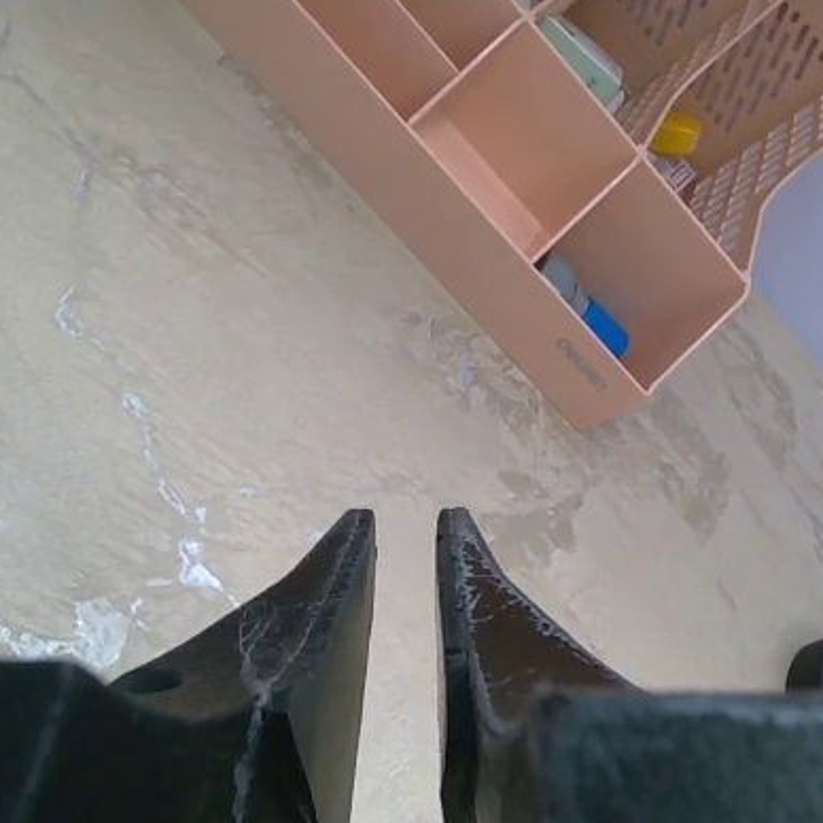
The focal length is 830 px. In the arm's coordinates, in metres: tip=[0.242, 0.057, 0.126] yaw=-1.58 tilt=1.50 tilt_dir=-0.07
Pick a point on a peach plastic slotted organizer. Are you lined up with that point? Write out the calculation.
Peach plastic slotted organizer: at (762, 5)
Spot straight below the gripper: (148, 687)
Gap right in the image ≈ 0.209 m
Gap up in the image ≈ 0.378 m
Image right, in the arm's axes = (cos(yaw), sin(yaw)) = (cos(-1.58), sin(-1.58)) = (-0.009, -1.000)
Image up, in the arm's axes = (-sin(yaw), cos(yaw)) = (1.000, -0.009)
Move = gap right × image right + gap up × image up = 0.209 × (-0.009, -1.000) + 0.378 × (1.000, -0.009) = (0.376, -0.212) m
Target = tip + move = (0.242, 0.057) + (0.376, -0.212) = (0.618, -0.155) m
Distance to move = √(0.376² + (-0.212)²) = 0.432 m
Lined up (within 0.02 m)? 0.432 ≥ 0.02, so no
